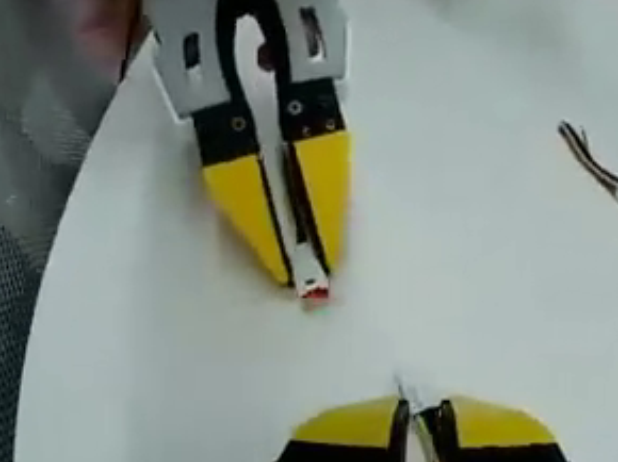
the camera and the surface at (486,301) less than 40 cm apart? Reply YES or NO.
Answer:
YES
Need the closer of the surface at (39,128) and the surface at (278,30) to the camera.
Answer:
The surface at (278,30) is the nearer one.
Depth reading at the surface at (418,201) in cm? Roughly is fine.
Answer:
I'd say 20 cm.
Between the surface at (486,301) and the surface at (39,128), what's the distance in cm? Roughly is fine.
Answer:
Close to 30 cm.
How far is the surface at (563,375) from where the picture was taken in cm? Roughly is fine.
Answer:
Roughly 13 cm.
